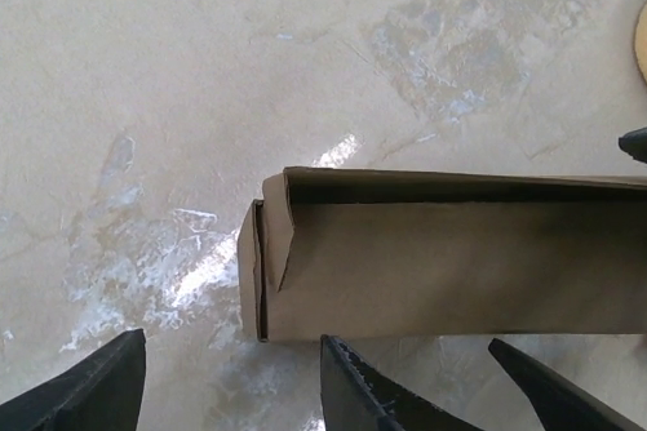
Input: How far laterally do the gripper fingers have to travel to be aligned with the box seen at x=351, y=253? Use m. Positive means right.
Output: 0.041
Input: Ignoring left-right and up-down, how far ahead of the fingers along the gripper's axis is the box seen at x=351, y=253? Use m.
Output: 0.040
